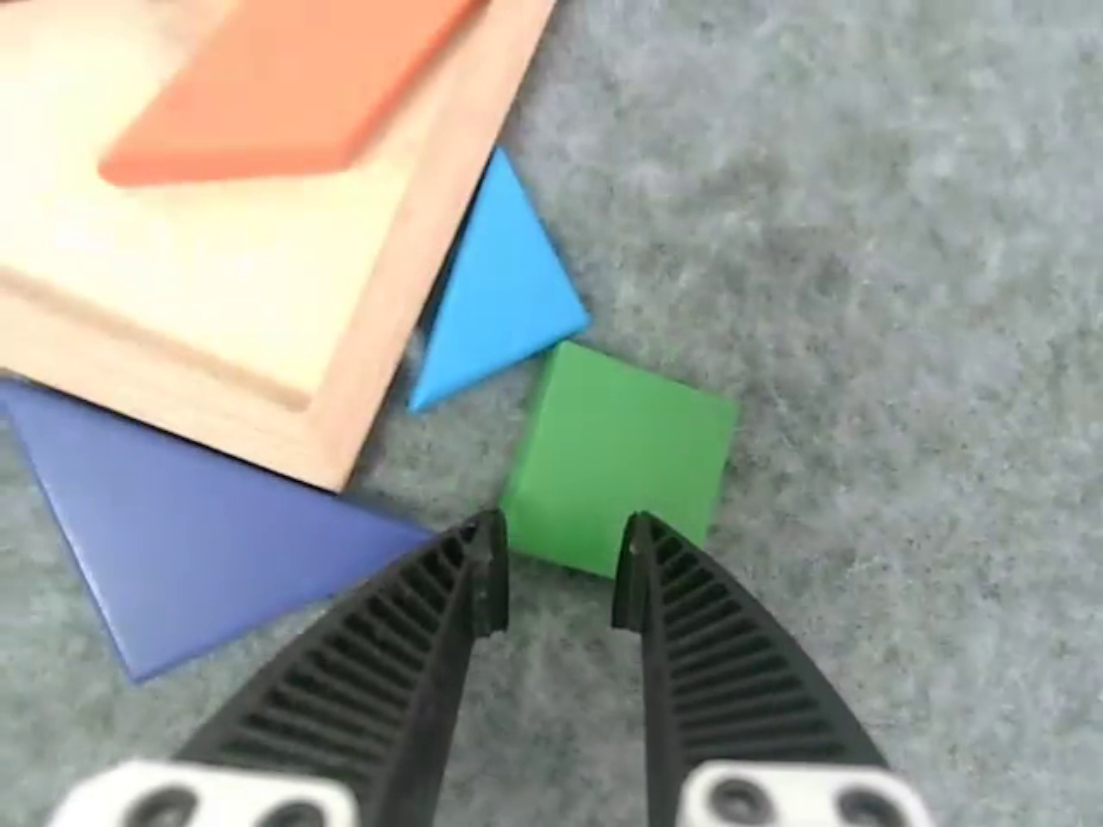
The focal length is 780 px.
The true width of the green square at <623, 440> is 3.5 cm.
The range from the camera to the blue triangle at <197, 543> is 11.6 cm.
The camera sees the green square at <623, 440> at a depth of 13.3 cm.
